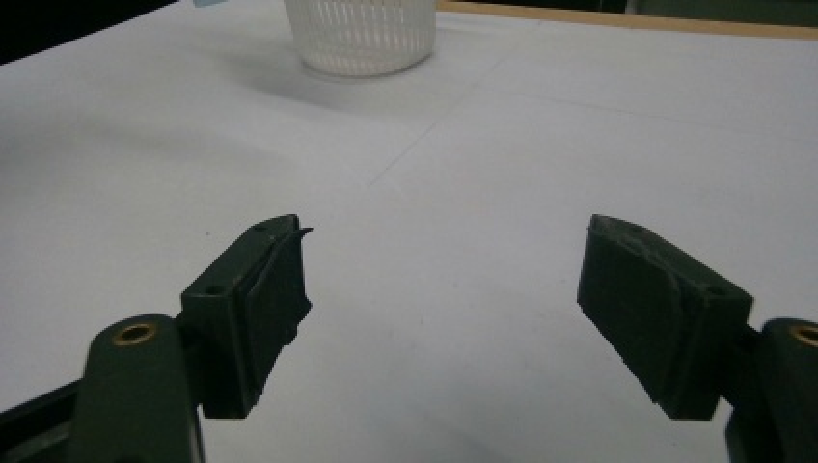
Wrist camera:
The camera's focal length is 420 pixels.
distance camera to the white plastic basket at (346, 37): 31.2 centimeters
